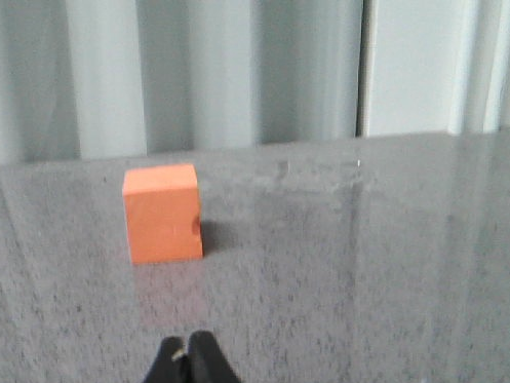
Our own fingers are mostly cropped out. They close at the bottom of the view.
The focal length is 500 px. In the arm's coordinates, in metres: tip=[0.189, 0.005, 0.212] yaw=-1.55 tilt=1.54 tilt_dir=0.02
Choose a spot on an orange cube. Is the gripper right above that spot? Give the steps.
Orange cube: at (162, 213)
Going straight down, the gripper lands: below the picture
Error right in the picture: about -0.028 m
Error up in the picture: about 0.279 m
Picture right, in the arm's axes = (cos(yaw), sin(yaw)) = (cos(-1.55), sin(-1.55)) = (0.021, -1.000)
Picture up, in the arm's axes = (-sin(yaw), cos(yaw)) = (1.000, 0.021)
Move = error right * picture right + error up * picture up = -0.028 * (0.021, -1.000) + 0.279 * (1.000, 0.021) = (0.278, 0.034) m
New position = tip + move = (0.189, 0.005) + (0.278, 0.034) = (0.467, 0.039) m
Length of the move = sqrt(0.278^2 + 0.034^2) = 0.280 m
Lined up (within 0.02 m)? 0.280 >= 0.02, so no
